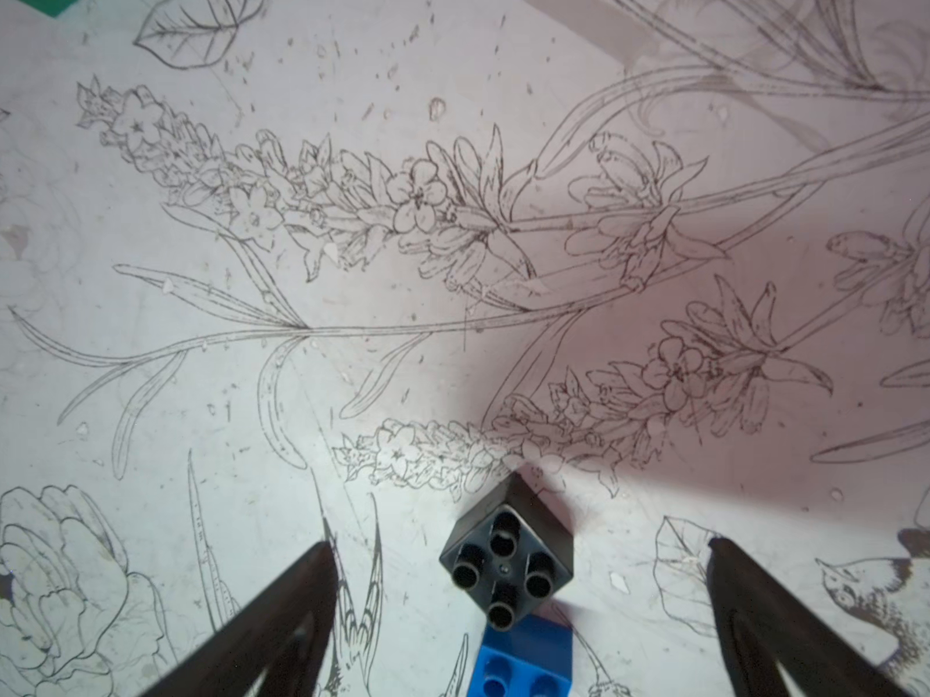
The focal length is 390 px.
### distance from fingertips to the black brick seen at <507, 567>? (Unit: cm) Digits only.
3.4

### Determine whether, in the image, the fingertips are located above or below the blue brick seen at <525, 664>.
above

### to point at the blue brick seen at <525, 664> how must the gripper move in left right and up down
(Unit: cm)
right by 0.1 / down by 5.9

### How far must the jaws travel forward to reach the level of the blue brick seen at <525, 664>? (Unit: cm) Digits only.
0.8

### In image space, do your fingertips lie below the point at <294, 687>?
no

